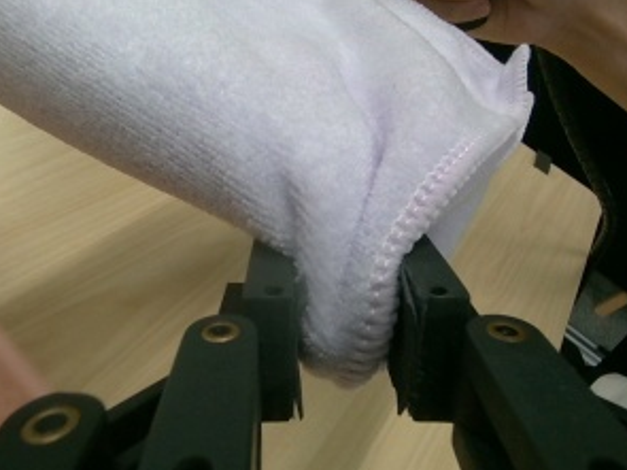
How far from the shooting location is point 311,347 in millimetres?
89

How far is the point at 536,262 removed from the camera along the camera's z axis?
44.3 centimetres

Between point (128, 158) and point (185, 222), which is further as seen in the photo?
point (185, 222)

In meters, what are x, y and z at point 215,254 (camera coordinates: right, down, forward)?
(-0.068, 0.013, 0.316)

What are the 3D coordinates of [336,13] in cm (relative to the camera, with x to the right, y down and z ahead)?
(0.6, -6.2, 12.9)

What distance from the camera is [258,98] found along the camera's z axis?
0.300ft

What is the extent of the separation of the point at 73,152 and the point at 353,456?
0.279m

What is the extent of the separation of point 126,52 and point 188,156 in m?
0.023

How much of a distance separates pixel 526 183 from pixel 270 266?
0.515 metres

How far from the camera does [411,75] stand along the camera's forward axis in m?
0.105

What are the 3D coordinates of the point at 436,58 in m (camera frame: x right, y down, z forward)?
(0.029, -0.042, 0.112)

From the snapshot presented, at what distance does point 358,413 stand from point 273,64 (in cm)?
23.5

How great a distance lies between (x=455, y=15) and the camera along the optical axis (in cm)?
26.3

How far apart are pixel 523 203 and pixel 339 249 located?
47.2 cm

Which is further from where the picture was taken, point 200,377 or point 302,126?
point 302,126

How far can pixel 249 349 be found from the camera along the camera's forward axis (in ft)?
0.217

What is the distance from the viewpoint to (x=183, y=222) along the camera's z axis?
323mm

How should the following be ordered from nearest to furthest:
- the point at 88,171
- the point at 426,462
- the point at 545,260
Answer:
the point at 426,462 → the point at 88,171 → the point at 545,260

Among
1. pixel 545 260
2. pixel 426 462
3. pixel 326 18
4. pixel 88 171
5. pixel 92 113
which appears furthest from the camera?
pixel 545 260

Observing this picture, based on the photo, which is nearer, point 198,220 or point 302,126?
point 302,126

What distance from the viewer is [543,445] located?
5.1 cm

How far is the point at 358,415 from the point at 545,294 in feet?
0.763

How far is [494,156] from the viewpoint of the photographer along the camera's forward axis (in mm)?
99
